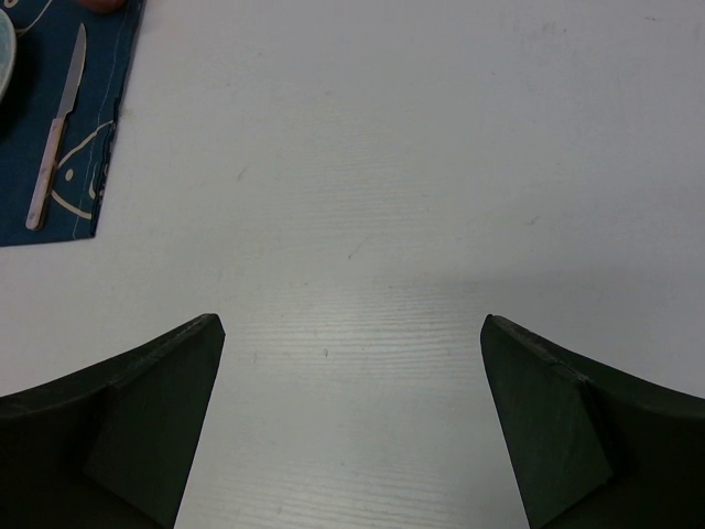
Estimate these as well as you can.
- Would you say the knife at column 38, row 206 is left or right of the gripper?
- Going by the photo, left.
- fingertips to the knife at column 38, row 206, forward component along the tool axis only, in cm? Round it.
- I'd say 21 centimetres.
